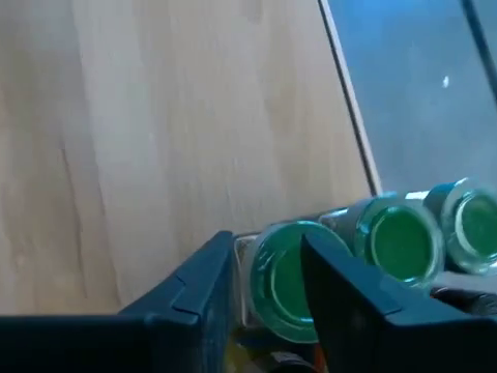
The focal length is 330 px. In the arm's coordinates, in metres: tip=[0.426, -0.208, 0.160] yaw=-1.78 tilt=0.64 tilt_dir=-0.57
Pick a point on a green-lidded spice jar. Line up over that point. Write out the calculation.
Green-lidded spice jar: at (477, 224)
Where the gripper would land: (255, 246)
Offset right in the picture ≈ 0.104 m
Offset up in the picture ≈ 0.012 m
Picture right, in the arm's axes = (cos(yaw), sin(yaw)) = (cos(-1.78), sin(-1.78)) = (-0.208, -0.978)
Picture up, in the arm's axes = (-sin(yaw), cos(yaw)) = (0.978, -0.208)
Move = offset right × picture right + offset up × picture up = 0.104 × (-0.208, -0.978) + 0.012 × (0.978, -0.208) = (-0.010, -0.104) m
Goal = tip + move = (0.426, -0.208) + (-0.010, -0.104) = (0.416, -0.312) m
Length of the move = √((-0.010)² + (-0.104)²) = 0.104 m
Lined up before the move (within 0.02 m)? 0.104 ≥ 0.02, so no
